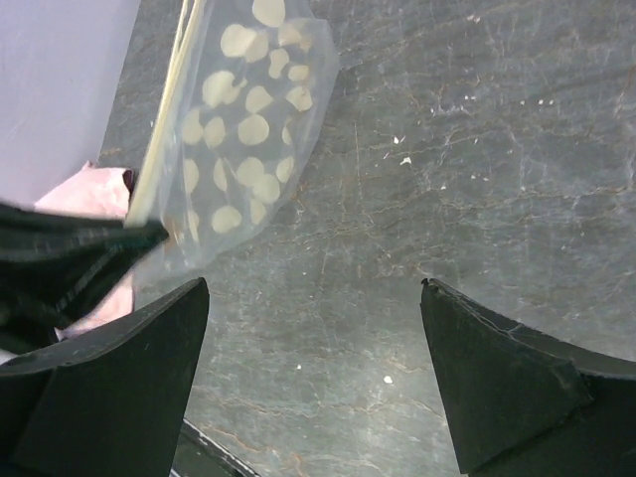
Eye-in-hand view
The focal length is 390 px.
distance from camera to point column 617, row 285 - 26.6 centimetres
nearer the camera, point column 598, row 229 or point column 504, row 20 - point column 598, row 229
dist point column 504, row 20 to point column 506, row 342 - 35.3 centimetres
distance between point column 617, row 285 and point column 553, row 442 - 26.0 centimetres
